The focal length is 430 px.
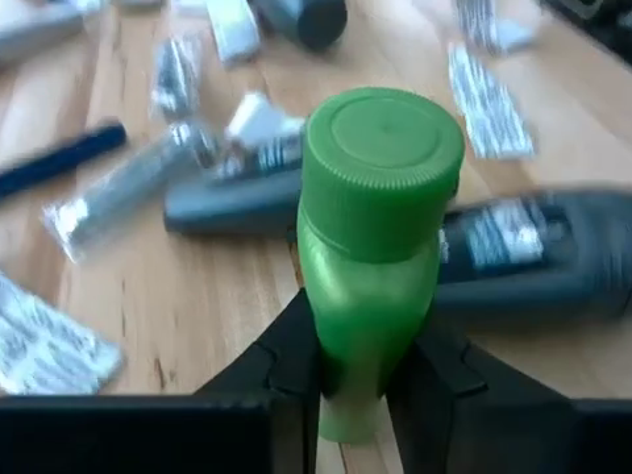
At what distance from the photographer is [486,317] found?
0.135m

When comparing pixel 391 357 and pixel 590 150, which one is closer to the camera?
pixel 391 357

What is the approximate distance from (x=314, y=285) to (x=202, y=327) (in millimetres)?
99

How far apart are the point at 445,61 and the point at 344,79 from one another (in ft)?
0.239

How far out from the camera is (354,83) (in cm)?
26.5

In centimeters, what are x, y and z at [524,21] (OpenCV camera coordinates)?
(15.5, -16.0, 31.8)

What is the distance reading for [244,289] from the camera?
0.167 metres

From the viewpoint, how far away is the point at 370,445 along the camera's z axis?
5.12 inches

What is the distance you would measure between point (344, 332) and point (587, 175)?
200 millimetres

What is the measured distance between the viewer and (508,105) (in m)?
0.250

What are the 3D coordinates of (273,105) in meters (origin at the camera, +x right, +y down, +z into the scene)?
(-0.025, -0.076, 0.248)

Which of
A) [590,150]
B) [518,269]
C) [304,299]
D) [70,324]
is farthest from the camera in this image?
[590,150]

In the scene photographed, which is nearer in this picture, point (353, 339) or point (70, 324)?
point (353, 339)

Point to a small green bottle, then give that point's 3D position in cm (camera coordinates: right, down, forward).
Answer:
(371, 231), at (0.8, -0.1, 5.9)

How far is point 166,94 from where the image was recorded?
24.4 cm

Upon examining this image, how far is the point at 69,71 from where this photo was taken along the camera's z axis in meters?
0.269

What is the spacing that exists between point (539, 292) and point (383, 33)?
0.244 meters

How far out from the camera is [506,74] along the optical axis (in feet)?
0.901
